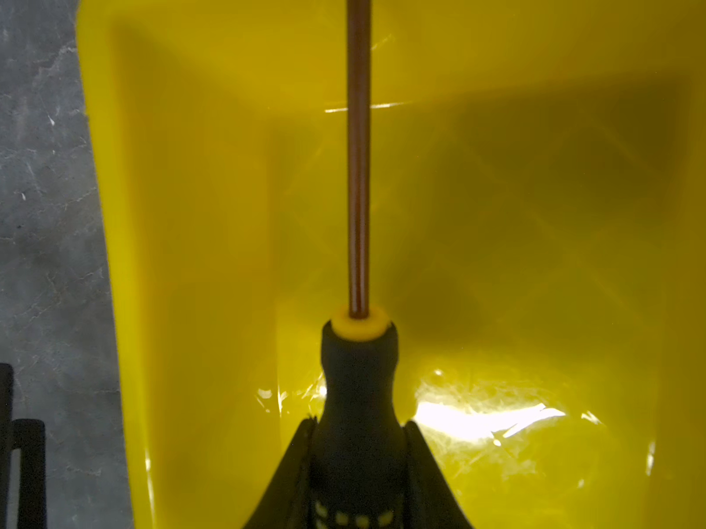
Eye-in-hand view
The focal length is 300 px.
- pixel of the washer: washer not found
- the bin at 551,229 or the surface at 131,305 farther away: the bin at 551,229
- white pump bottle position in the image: no white pump bottle in this image
